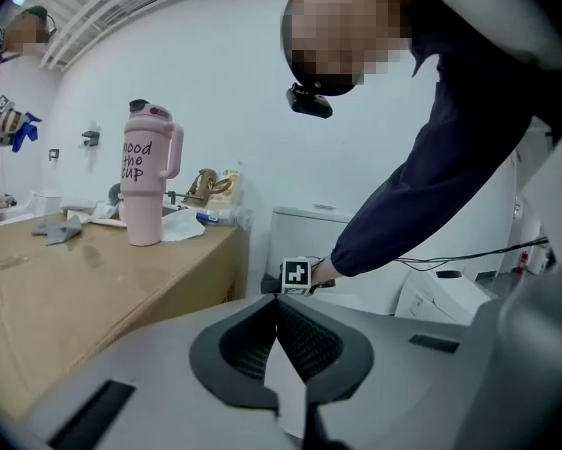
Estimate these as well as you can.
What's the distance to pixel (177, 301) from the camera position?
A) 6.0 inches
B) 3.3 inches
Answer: A)
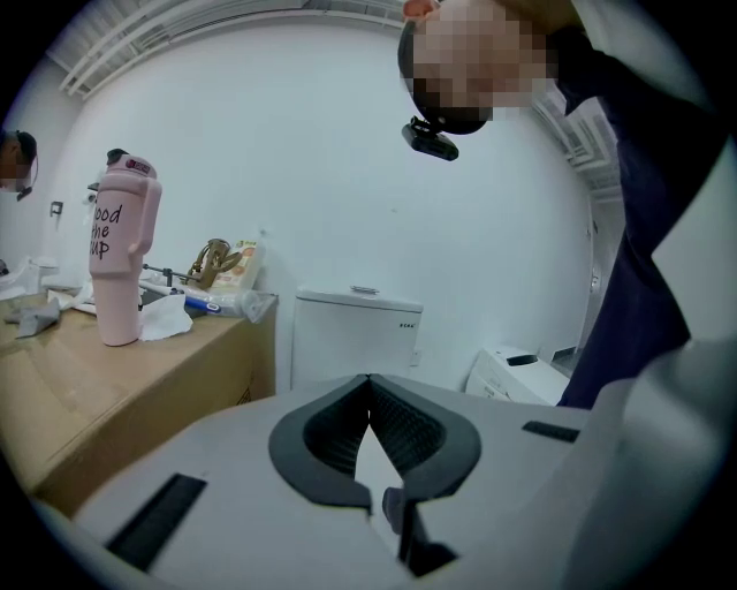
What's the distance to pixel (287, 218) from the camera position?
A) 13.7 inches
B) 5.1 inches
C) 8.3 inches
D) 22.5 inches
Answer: D)
